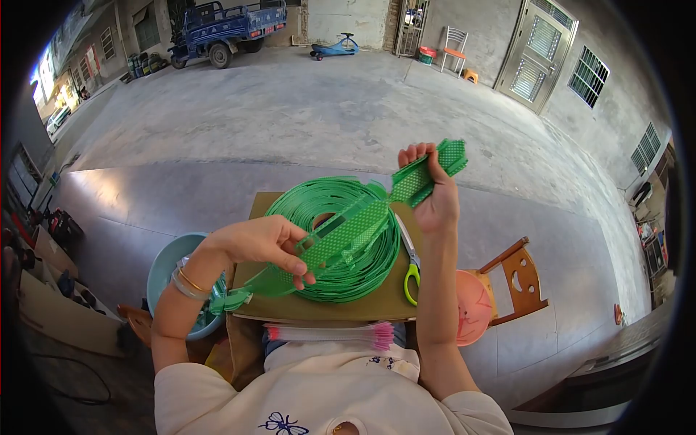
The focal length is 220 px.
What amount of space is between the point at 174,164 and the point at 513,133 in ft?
11.385

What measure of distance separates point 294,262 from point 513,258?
0.707 metres

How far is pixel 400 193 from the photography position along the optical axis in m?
0.267

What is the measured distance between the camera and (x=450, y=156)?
27.2cm

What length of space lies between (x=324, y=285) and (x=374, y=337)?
0.480ft

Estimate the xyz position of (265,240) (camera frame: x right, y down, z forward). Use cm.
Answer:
(-8.5, 2.4, 23.5)

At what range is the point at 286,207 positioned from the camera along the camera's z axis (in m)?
0.512

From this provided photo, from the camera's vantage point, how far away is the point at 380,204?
264 mm

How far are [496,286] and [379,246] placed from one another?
0.997 m

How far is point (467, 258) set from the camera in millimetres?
1059

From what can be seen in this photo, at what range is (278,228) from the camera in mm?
251

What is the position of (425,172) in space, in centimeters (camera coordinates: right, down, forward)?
(11.0, -6.1, 27.7)

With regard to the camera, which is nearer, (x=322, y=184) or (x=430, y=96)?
(x=322, y=184)

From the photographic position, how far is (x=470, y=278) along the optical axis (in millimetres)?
622

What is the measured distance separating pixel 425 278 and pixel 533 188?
2030 millimetres

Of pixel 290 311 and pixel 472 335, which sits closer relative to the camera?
pixel 290 311

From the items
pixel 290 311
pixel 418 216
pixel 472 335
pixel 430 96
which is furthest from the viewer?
pixel 430 96

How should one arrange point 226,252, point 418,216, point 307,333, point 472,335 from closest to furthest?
1. point 226,252
2. point 418,216
3. point 307,333
4. point 472,335

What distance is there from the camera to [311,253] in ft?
0.868

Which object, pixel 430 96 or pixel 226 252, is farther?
pixel 430 96

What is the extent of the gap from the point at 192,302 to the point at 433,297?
1.096 ft

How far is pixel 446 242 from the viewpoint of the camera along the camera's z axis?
258 millimetres

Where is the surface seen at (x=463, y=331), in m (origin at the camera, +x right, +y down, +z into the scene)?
(0.400, 0.373, 0.586)
